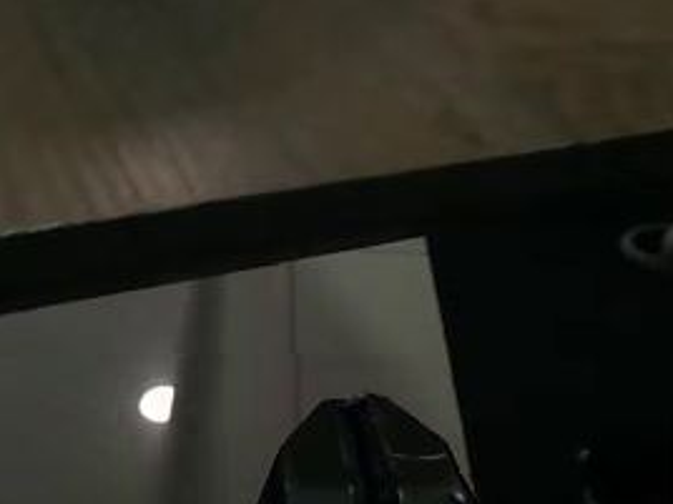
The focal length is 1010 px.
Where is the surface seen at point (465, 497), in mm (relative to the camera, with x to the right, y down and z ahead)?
(11, 20, 83)

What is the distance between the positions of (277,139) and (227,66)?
3.2 cm

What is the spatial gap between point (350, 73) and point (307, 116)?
2.3 centimetres

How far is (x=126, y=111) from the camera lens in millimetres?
204

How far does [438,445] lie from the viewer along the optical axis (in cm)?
8.9

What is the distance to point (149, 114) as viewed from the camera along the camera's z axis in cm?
20.4

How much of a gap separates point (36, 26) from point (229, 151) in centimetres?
6.9

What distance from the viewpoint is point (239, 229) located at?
0.611 ft

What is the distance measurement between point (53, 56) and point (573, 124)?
0.114 metres

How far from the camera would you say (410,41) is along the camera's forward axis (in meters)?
0.245

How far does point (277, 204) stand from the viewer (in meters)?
0.187

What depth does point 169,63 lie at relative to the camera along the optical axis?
0.729ft

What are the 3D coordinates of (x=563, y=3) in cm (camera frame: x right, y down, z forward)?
(6.0, -6.6, 27.5)

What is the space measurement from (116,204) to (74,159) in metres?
0.018

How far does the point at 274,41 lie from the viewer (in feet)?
0.778

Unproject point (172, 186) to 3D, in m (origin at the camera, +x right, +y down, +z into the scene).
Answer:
(-0.030, -0.012, 0.182)

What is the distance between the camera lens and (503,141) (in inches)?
8.22
